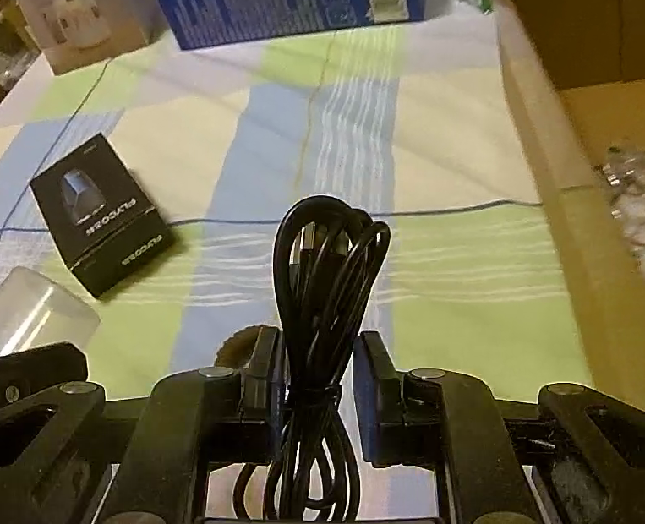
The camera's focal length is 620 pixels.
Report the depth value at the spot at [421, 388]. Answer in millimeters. The camera is 98 millimetres from the spot at [421, 388].
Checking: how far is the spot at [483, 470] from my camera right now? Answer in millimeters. I'd estimate 70 millimetres.
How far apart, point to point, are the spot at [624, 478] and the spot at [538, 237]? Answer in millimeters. Somewhere around 347 millimetres.
